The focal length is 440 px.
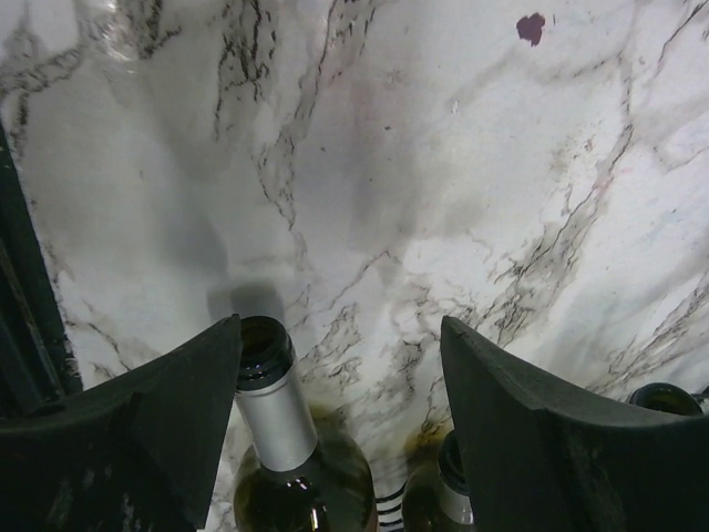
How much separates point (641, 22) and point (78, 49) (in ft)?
0.516

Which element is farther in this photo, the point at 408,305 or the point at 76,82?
the point at 408,305

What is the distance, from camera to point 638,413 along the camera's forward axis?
64 mm

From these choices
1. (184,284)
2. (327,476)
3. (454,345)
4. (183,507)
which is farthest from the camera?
(327,476)

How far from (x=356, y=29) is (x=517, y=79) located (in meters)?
0.054

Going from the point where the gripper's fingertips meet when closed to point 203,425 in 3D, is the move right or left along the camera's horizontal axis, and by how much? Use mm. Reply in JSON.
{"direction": "left", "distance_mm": 33}

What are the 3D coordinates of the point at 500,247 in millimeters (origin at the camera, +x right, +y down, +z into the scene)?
(60, -9, 185)

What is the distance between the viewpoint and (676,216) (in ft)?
0.630

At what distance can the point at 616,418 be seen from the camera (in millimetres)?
61

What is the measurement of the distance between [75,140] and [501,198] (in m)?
0.142

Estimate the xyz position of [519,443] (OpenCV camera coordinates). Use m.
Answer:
(0.027, 0.029, 0.072)

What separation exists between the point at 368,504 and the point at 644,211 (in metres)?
0.184

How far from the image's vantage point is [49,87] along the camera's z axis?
0.111 metres

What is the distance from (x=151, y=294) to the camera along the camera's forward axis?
0.166 metres

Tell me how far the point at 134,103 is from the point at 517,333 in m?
0.204

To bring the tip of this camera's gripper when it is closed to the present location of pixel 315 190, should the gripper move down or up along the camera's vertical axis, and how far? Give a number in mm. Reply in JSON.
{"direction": "up", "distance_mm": 46}

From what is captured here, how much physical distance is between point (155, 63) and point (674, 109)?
6.67 inches

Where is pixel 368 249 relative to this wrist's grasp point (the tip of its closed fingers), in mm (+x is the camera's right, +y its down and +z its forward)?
(10, -27, 22)

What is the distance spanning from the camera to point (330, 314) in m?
0.194

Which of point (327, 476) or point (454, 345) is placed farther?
point (327, 476)

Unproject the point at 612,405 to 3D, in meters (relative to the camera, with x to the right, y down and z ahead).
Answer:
(0.042, 0.023, 0.072)

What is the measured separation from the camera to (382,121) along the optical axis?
5.31 inches

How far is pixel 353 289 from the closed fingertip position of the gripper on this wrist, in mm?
38

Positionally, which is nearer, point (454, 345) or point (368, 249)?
point (454, 345)

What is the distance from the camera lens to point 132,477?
0.247ft

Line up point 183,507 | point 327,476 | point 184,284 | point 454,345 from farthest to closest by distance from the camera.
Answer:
point 327,476
point 184,284
point 454,345
point 183,507

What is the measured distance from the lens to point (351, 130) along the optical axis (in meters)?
0.135
